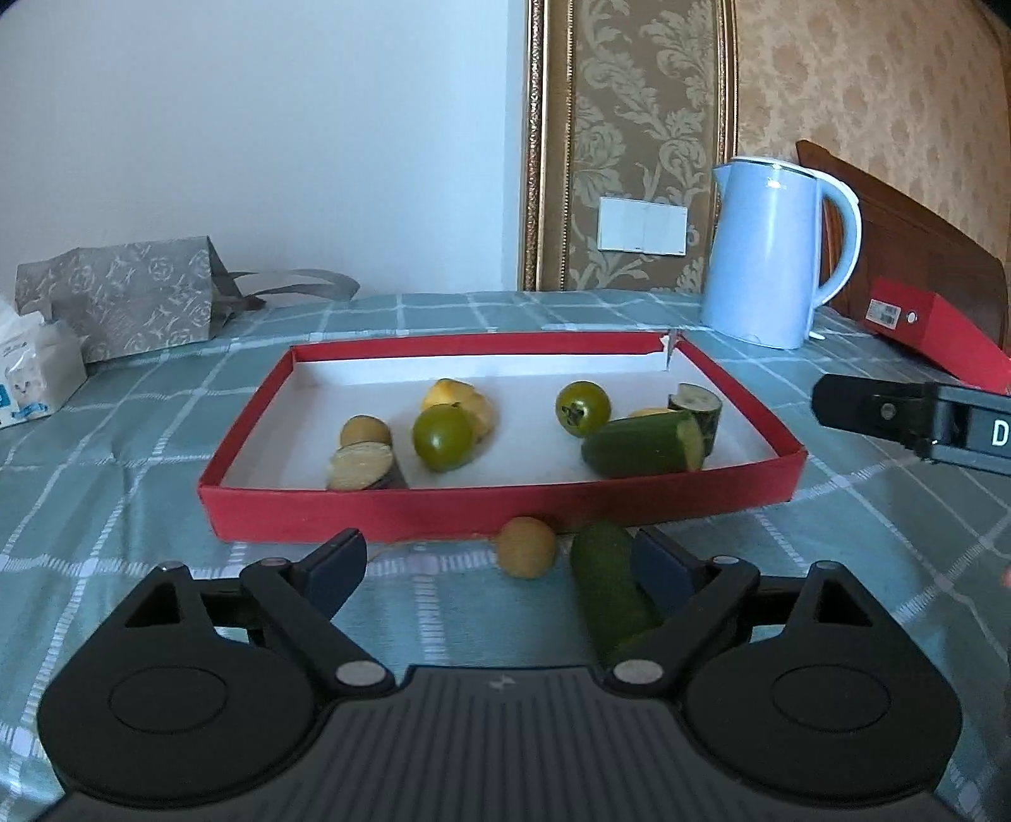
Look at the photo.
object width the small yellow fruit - 2.6 cm
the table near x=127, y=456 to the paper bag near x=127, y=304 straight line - 25.9 cm
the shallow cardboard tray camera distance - 20.3 cm
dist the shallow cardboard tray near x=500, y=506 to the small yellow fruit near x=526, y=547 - 2.3 cm
